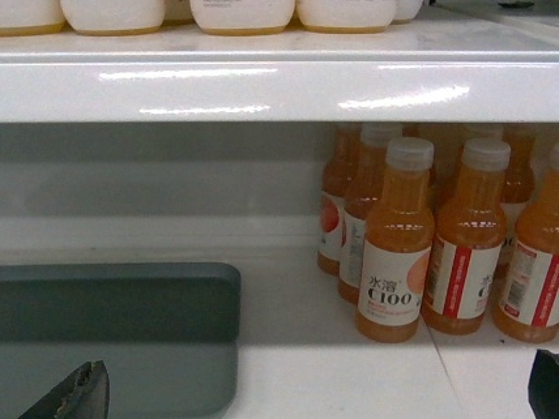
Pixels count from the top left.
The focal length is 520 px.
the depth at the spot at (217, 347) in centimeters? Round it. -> 49 centimeters.
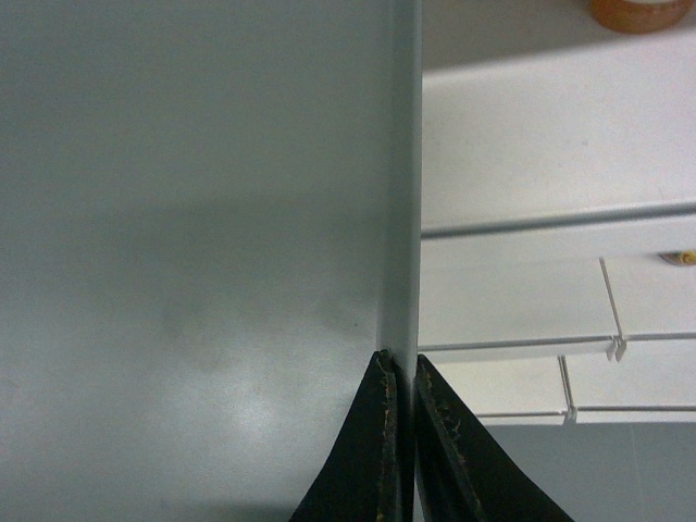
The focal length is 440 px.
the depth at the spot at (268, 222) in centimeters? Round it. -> 12 centimeters.
